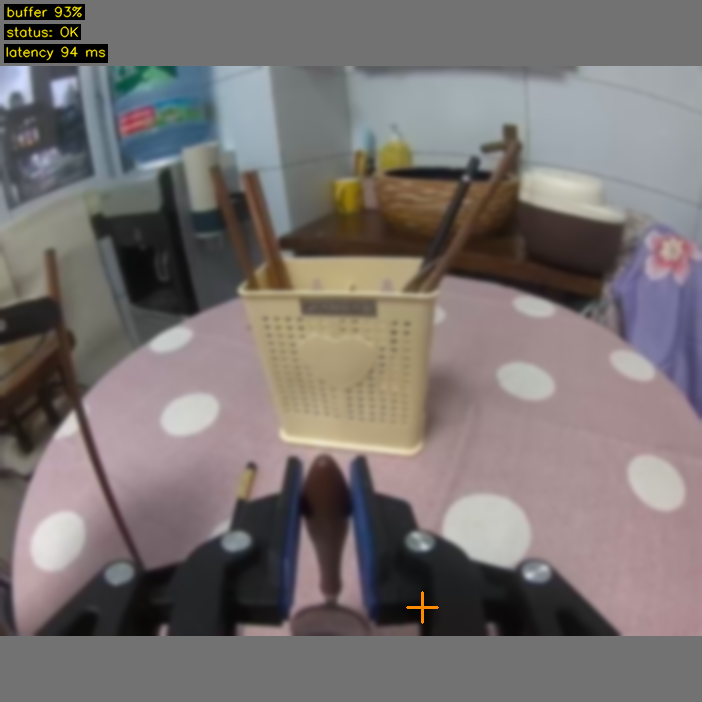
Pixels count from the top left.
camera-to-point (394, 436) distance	323mm
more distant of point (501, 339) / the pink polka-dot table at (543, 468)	point (501, 339)
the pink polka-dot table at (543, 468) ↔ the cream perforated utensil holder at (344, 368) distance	200mm
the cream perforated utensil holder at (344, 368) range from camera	290mm
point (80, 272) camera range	924mm
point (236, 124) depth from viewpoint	915mm
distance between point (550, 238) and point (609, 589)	639mm
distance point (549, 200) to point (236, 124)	835mm
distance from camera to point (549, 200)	616mm
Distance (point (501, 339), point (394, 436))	245mm
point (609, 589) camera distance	192mm
